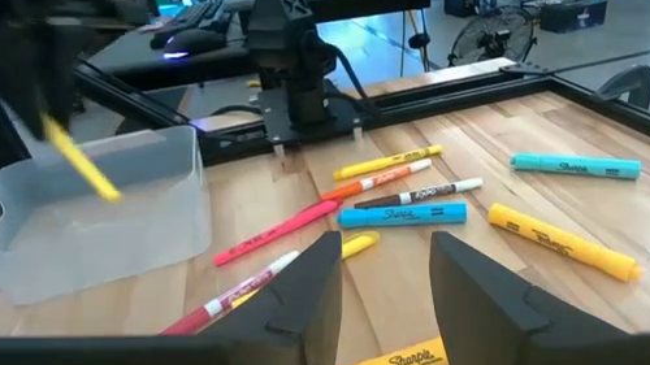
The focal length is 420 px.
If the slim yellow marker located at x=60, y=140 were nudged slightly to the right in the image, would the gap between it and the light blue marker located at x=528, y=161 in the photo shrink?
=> yes
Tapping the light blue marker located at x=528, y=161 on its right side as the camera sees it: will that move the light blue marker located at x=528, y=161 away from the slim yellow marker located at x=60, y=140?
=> no
